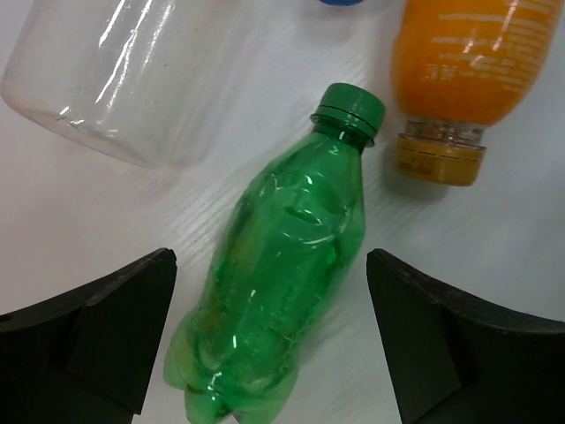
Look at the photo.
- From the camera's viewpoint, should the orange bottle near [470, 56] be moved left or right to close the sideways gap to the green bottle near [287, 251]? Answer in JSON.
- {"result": "left"}
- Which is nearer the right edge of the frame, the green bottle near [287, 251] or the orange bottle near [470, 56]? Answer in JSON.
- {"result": "the orange bottle"}
